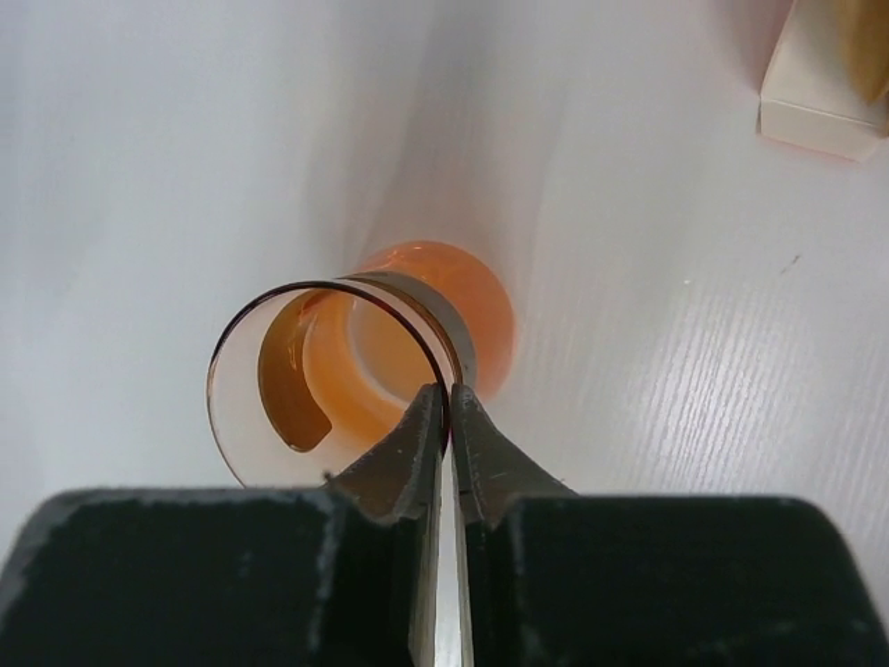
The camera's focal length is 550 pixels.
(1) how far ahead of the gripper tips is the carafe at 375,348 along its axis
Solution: 6.8 cm
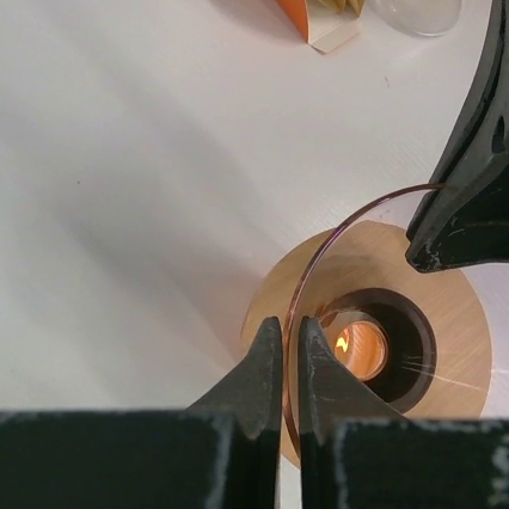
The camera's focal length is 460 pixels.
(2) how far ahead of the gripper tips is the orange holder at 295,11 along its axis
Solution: 30.6 cm
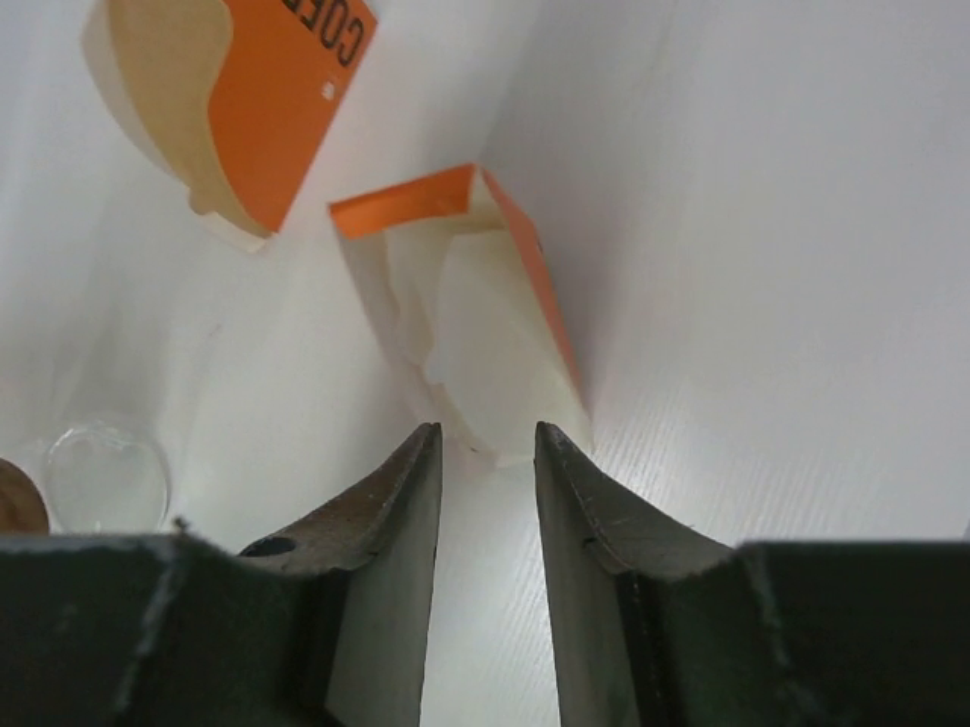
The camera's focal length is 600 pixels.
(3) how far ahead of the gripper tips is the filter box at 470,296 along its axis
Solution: 7.5 cm
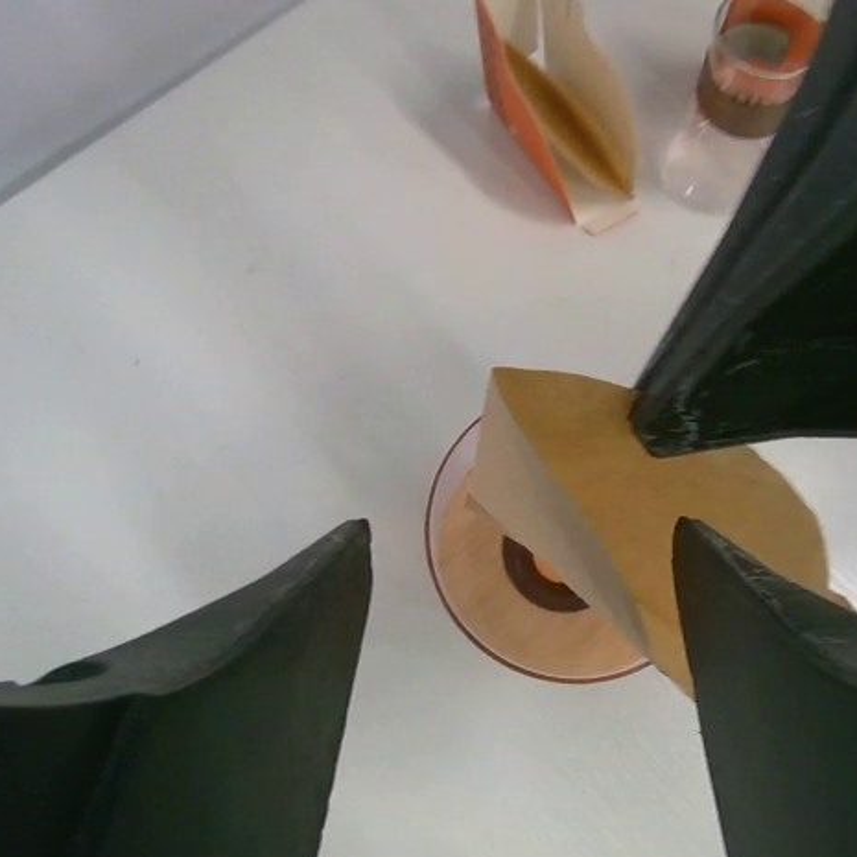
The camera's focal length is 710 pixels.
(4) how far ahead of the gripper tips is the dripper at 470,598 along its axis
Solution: 7.2 cm
